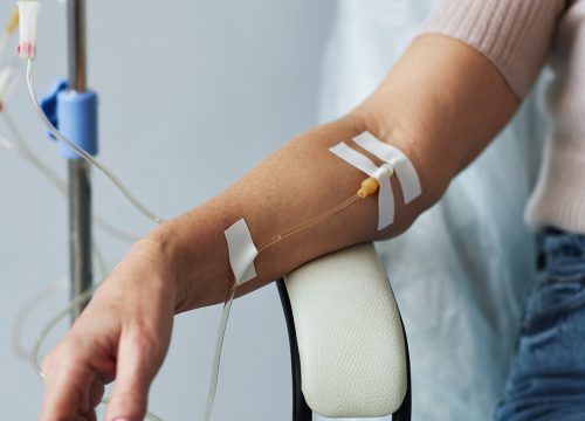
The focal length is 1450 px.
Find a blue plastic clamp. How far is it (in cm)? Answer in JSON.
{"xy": [73, 118], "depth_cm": 132.5}
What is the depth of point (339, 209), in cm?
121.0
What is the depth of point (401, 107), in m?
1.293
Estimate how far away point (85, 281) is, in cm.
143.0
